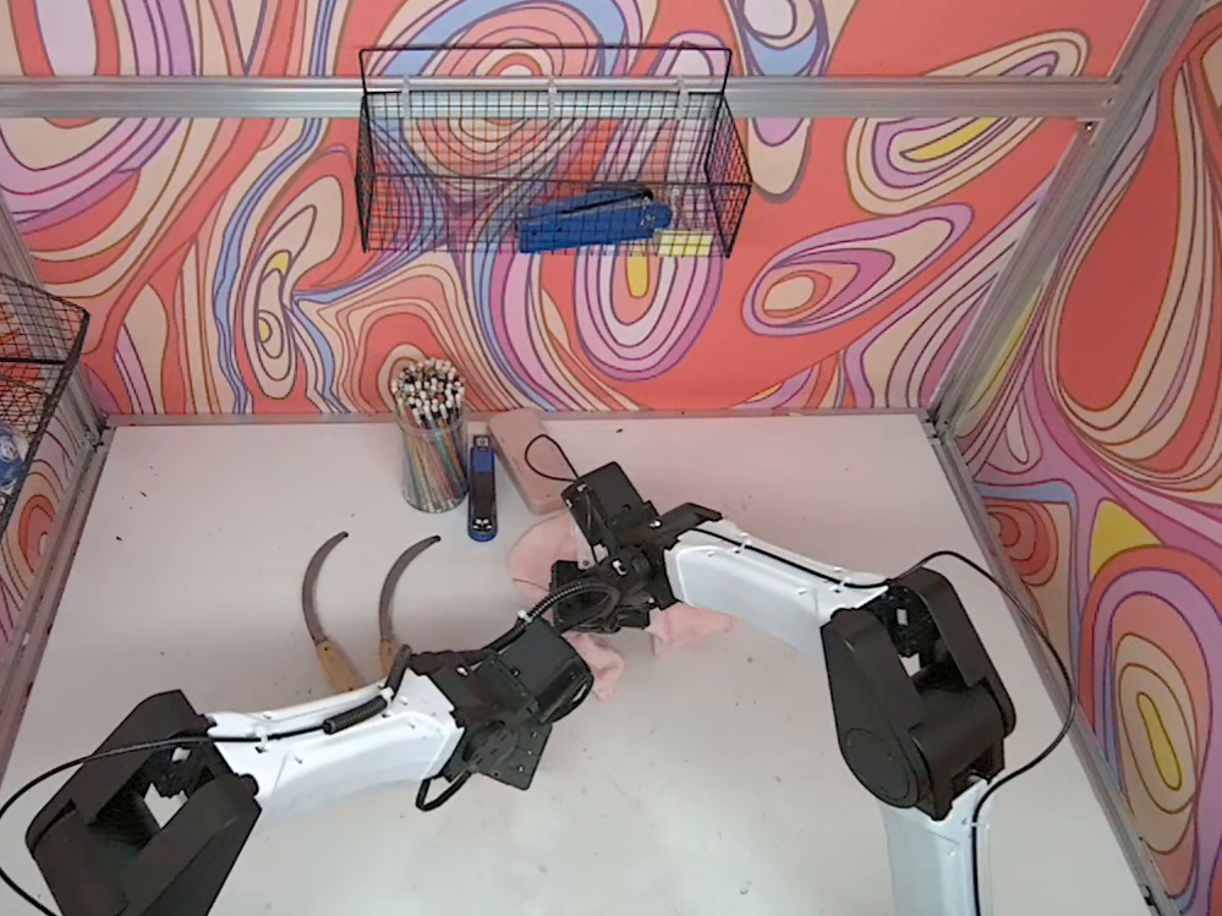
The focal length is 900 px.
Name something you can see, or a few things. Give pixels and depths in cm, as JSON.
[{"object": "blue stapler", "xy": [482, 453], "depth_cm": 115.2}, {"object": "cup of coloured pencils", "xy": [436, 472], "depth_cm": 107.6}]
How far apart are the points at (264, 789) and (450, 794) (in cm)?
30.9
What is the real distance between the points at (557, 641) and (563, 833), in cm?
28.8
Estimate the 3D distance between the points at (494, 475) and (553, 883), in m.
0.513
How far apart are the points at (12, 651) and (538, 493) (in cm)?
65.6
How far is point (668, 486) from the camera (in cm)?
115.4
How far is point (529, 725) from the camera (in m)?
0.795
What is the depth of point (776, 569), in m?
0.636
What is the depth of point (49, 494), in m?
1.170
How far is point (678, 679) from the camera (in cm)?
98.1
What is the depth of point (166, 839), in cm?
44.9
